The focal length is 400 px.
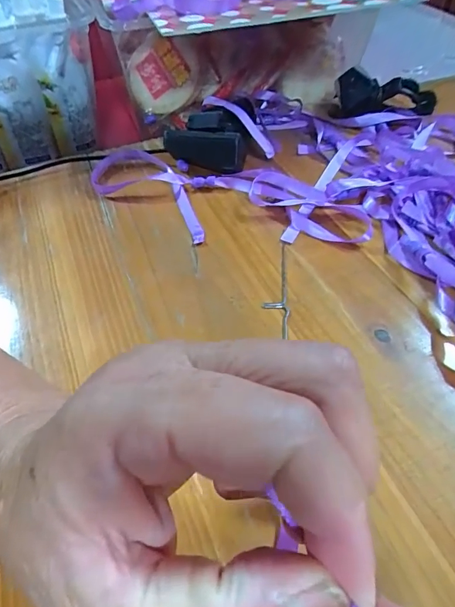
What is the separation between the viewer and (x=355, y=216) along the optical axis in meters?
0.32

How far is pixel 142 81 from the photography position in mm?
423

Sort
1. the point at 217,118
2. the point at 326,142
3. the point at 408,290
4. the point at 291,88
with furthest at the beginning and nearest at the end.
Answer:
the point at 291,88 > the point at 326,142 > the point at 217,118 > the point at 408,290

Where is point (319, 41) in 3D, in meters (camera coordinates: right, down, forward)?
(0.104, -0.298, 0.457)

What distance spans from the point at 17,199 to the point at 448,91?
494mm

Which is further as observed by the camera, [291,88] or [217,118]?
[291,88]

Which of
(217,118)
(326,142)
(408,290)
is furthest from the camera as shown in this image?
(326,142)

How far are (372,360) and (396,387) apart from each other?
19 mm

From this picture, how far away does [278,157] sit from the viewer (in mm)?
371

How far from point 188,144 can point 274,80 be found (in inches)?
6.58

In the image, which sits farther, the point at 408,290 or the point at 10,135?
the point at 10,135

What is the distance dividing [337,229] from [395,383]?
0.13 metres

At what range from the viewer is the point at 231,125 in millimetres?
338

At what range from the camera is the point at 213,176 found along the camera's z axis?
341 mm

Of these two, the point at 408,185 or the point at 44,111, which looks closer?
the point at 408,185

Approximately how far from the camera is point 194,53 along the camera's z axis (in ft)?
1.37

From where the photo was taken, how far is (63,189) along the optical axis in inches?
13.89

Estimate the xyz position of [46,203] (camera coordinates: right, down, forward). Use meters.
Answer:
(-0.152, -0.084, 0.338)

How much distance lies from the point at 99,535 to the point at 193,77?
433 mm

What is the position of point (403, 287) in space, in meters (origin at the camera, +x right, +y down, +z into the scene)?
(0.117, -0.011, 0.267)

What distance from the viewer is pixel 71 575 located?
9.0cm

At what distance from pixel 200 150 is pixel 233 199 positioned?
0.05 meters

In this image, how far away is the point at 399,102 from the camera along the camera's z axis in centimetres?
40.3
